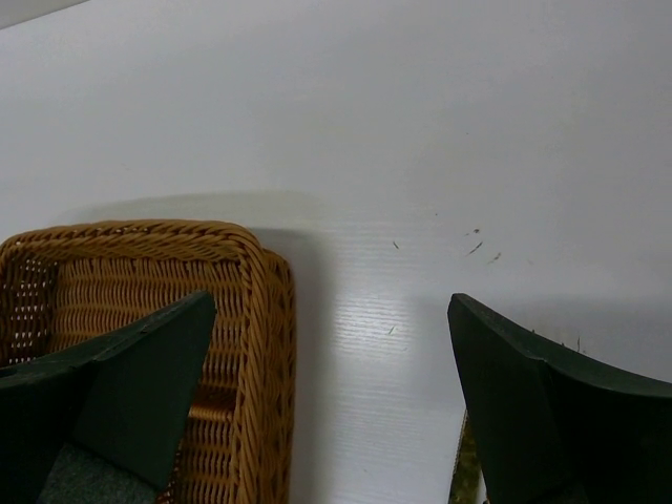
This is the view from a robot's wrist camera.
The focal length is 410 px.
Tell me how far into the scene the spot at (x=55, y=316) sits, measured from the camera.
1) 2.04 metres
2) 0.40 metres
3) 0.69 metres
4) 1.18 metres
2)
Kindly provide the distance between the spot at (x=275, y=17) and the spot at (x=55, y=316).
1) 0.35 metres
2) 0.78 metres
1)
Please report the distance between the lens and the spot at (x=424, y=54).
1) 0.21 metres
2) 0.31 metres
2)
